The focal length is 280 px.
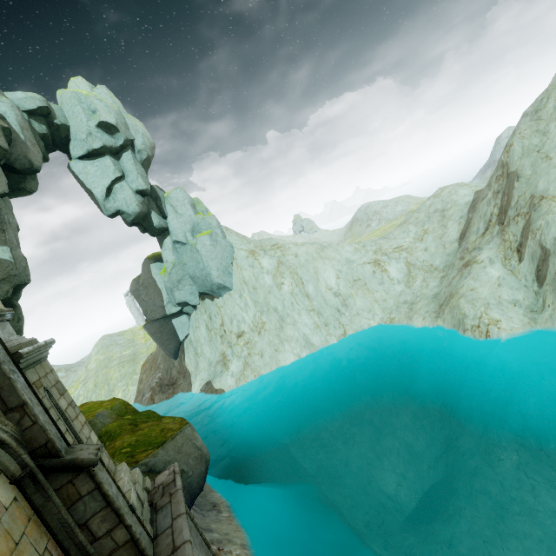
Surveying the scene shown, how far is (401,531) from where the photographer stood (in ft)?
48.0

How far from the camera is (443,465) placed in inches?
680

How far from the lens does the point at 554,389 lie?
13242 millimetres

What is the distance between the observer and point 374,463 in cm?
1923

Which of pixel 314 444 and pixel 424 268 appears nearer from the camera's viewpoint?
pixel 314 444

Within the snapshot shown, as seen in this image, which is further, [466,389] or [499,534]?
[466,389]

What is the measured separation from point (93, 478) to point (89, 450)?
0.52 m

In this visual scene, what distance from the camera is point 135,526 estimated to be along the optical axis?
5.92m

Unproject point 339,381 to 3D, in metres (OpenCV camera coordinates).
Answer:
(5.12, 8.68, 23.23)

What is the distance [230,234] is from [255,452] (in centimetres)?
2213

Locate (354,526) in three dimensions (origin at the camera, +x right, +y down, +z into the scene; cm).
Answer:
(398, 1299, 1455)

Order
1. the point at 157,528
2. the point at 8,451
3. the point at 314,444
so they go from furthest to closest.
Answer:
the point at 314,444, the point at 157,528, the point at 8,451

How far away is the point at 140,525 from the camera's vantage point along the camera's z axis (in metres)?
6.16

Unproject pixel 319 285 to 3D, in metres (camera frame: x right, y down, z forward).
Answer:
(3.97, 0.71, 26.72)

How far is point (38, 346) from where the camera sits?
6.43m

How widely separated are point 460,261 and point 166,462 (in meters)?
21.6

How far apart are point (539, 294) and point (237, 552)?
19.2 m

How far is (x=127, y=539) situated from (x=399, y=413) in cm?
1911

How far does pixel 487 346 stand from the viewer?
625 inches

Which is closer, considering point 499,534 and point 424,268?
point 499,534

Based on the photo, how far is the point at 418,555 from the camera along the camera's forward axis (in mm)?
12578

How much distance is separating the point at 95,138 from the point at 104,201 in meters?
4.69

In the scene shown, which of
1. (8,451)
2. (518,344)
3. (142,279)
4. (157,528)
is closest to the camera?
(8,451)
